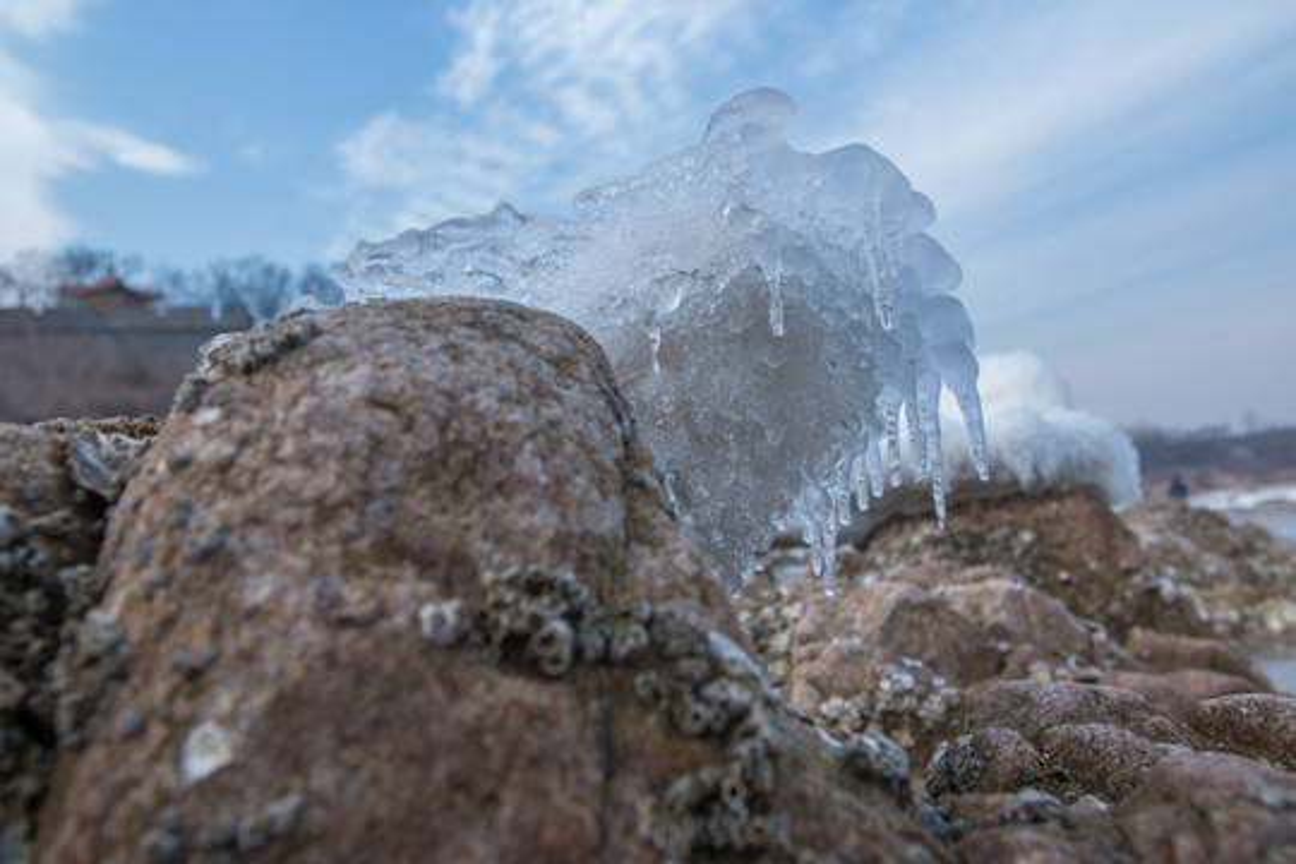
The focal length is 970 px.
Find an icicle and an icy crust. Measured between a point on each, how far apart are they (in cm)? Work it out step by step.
Icicle: pixel (877, 260), depth ≈ 60.4 cm
Icy crust: pixel (740, 320), depth ≈ 61.9 cm
Difference across the image ≈ 9.2 cm
Depth difference = 61.9 − 60.4 = 1.5 cm
Straight-line distance = √(difference across the image² + depth difference²) = √(9.2² + 1.5²) = 9.3 cm
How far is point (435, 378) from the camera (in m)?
0.441
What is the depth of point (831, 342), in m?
0.625
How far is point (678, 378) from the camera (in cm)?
62.9
